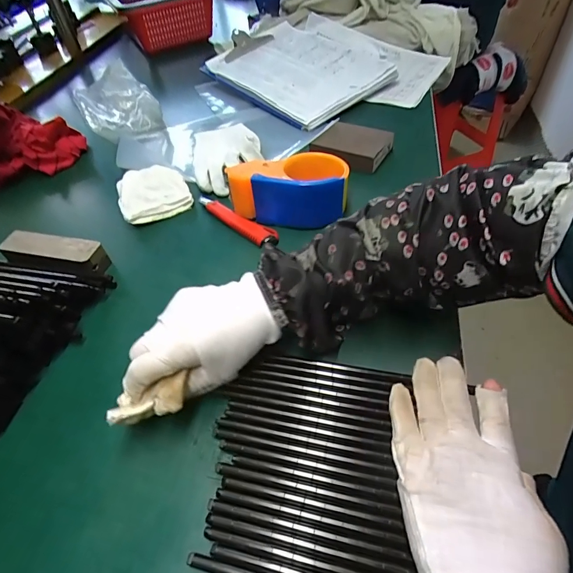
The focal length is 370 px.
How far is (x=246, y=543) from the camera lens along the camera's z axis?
0.238 meters

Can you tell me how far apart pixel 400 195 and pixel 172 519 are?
0.289 m

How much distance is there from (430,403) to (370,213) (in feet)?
0.490

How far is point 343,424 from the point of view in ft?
0.924

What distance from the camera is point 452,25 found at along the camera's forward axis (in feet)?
2.470

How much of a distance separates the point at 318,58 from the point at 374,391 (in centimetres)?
66.1

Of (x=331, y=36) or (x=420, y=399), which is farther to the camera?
(x=331, y=36)

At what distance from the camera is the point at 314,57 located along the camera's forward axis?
2.341 ft

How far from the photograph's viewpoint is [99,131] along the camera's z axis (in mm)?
591

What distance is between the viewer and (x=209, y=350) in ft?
0.882

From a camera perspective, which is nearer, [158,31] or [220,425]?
[220,425]

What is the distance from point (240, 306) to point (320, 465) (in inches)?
5.14

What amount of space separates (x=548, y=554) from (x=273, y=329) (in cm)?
20.6

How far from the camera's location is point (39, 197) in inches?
23.66

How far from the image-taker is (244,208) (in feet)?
1.460

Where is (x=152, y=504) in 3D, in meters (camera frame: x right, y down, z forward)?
(-0.096, 0.156, 0.266)

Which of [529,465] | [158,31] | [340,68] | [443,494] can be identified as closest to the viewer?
[443,494]

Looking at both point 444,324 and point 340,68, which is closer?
point 444,324

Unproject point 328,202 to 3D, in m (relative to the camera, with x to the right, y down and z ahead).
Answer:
(0.049, -0.097, 0.431)

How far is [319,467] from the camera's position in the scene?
0.263 metres

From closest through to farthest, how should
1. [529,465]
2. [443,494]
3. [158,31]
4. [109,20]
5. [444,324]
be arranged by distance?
[443,494] → [444,324] → [529,465] → [158,31] → [109,20]

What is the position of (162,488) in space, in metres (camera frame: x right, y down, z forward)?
(-0.091, 0.148, 0.272)

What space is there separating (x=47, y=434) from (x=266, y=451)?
0.185 m
